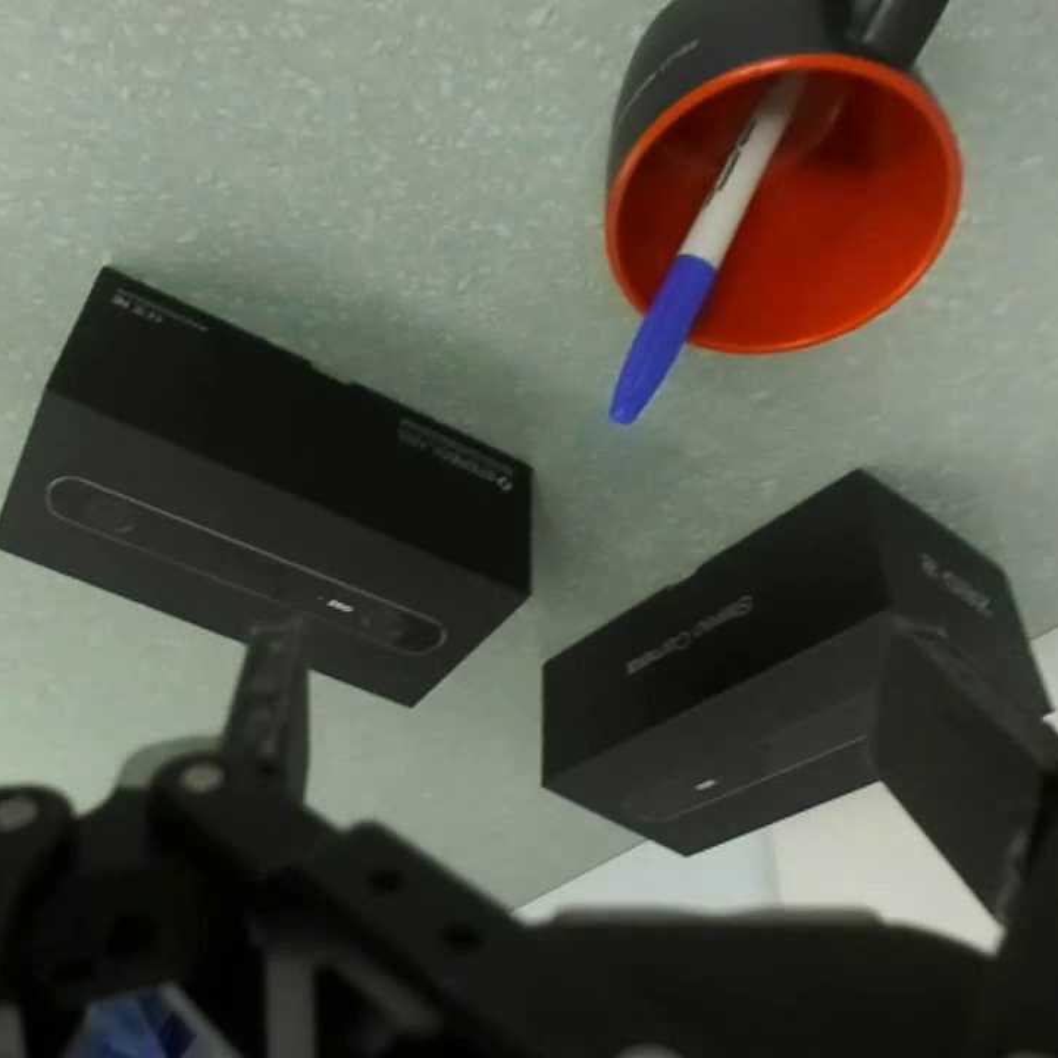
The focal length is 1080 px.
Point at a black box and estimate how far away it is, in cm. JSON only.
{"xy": [246, 494], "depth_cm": 40.6}
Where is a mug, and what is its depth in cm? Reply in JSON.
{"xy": [847, 222], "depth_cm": 32.2}
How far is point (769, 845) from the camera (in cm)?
64.9
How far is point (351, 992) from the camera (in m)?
0.088
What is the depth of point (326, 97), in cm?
36.6
